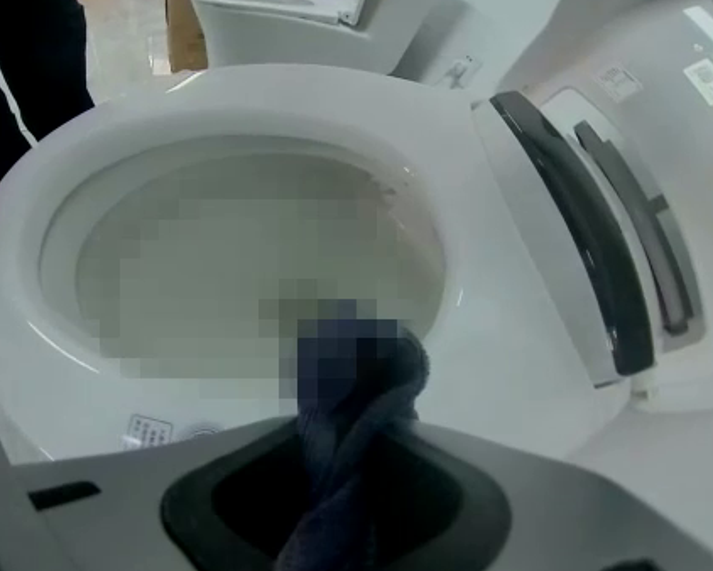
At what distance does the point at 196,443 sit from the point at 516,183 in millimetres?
289

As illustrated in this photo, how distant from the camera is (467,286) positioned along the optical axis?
7.89 inches

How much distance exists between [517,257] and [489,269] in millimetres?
30

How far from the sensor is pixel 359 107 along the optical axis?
0.224 meters

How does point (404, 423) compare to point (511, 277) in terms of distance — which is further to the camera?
point (511, 277)

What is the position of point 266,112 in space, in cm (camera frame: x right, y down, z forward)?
(-7.8, -15.5, 19.3)

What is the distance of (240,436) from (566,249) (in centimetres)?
25.2

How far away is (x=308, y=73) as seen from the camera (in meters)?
0.208

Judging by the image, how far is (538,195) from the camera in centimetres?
19.7

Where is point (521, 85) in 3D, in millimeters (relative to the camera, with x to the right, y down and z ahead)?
(224, -267, 261)

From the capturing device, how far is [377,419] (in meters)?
0.090

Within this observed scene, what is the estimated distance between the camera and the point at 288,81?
0.200 meters

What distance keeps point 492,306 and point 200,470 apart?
8.17 inches

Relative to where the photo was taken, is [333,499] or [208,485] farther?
[333,499]

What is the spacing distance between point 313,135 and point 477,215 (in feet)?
0.556

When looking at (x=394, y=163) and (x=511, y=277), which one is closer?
(x=511, y=277)

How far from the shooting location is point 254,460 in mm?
62

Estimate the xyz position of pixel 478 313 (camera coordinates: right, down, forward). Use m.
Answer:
(0.096, 0.021, 0.190)

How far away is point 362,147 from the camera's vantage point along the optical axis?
234 millimetres

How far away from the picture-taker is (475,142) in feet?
0.789

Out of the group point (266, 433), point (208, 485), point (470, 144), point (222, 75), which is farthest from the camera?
point (470, 144)

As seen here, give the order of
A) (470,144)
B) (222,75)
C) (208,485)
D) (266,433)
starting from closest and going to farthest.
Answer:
(208,485), (266,433), (222,75), (470,144)
